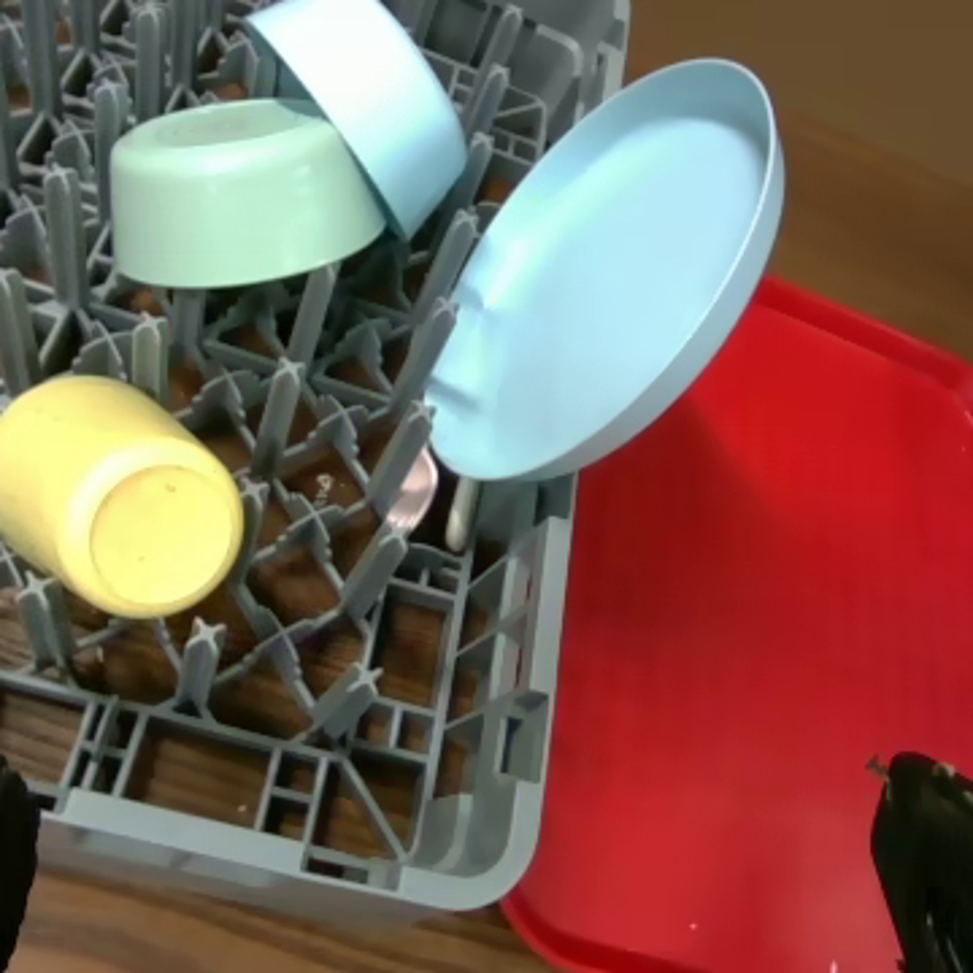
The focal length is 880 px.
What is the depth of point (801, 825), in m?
0.407
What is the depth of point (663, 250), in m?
0.348
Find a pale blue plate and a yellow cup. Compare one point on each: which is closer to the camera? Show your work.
Pale blue plate: pixel (620, 258), depth ~ 37.0 cm
Yellow cup: pixel (109, 495), depth ~ 25.4 cm
Depths: 25.4 < 37.0
Closer to the camera: yellow cup
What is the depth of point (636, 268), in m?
0.359
